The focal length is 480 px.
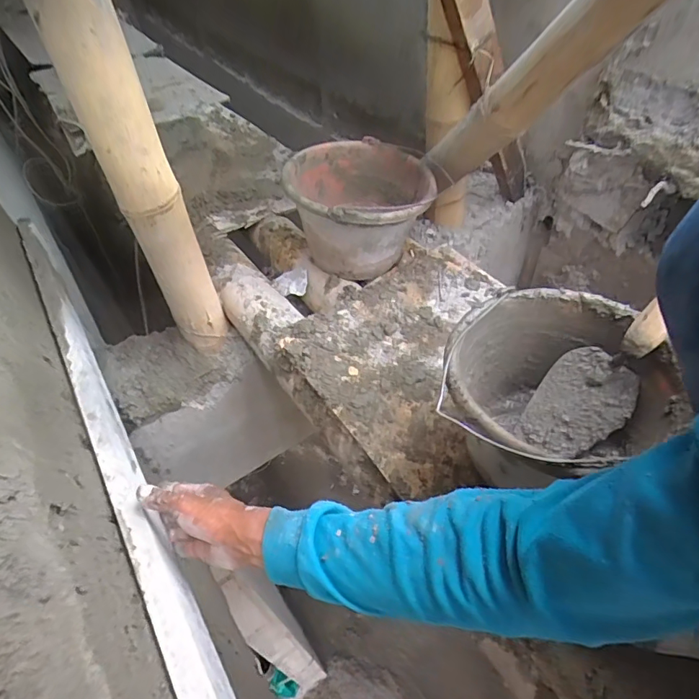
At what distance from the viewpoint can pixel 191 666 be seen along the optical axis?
388 mm

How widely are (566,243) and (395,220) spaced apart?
22.78 inches

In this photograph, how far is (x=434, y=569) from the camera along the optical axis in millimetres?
345

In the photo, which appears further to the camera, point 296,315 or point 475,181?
point 475,181

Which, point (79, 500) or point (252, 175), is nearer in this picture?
point (79, 500)

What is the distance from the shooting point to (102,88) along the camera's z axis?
1.742 ft

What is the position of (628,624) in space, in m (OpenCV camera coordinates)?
(0.164, 0.161, 0.281)

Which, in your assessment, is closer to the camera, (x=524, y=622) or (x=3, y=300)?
(x=524, y=622)

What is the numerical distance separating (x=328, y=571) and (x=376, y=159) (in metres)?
0.682

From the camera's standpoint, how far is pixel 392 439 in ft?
2.027

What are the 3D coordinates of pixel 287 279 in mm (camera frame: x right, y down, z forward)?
(-109, -124, 847)

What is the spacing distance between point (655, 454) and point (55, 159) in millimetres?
2592

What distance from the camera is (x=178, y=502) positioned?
45.2cm

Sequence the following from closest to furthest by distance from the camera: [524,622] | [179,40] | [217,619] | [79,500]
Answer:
1. [524,622]
2. [79,500]
3. [217,619]
4. [179,40]

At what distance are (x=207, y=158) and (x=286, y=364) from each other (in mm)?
632

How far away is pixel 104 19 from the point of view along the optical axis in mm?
495

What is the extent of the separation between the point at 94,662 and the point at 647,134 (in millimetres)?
1023

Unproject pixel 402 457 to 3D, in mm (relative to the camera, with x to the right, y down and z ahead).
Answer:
(66, 136, 600)

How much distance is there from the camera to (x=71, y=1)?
46.7cm

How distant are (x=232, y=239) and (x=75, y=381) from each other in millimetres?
435

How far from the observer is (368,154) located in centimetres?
84.0

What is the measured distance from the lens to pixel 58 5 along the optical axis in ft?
1.527

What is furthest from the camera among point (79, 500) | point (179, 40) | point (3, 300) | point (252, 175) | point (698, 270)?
point (179, 40)
